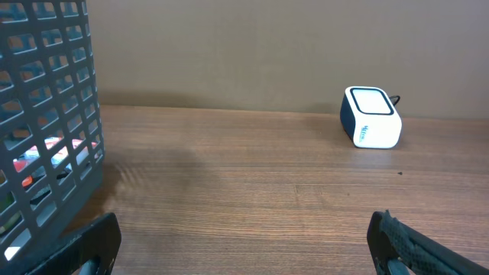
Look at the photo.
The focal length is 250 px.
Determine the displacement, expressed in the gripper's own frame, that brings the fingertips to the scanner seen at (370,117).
234mm to the right, 97mm down, 364mm forward
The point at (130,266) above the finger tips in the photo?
no
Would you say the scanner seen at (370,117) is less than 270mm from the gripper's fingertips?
no
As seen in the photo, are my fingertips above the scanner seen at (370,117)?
no
